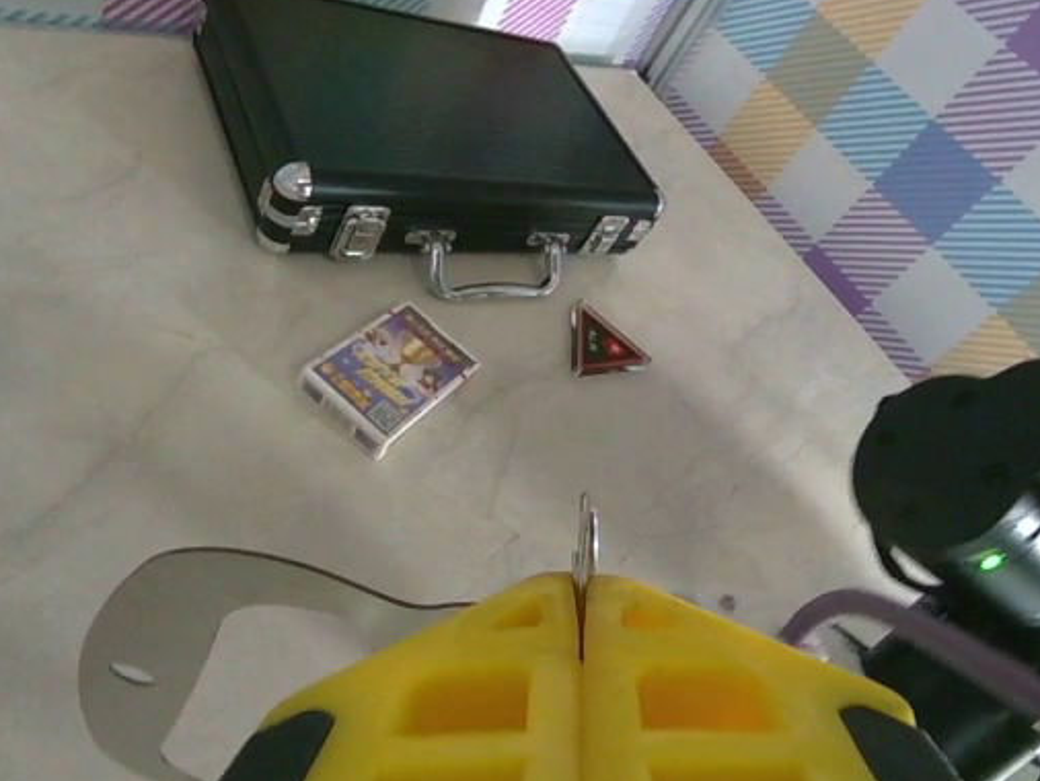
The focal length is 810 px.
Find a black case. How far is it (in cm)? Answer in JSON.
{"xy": [387, 130], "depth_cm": 50.0}
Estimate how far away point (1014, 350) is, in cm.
76.9
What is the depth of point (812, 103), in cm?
87.1
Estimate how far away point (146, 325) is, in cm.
40.7
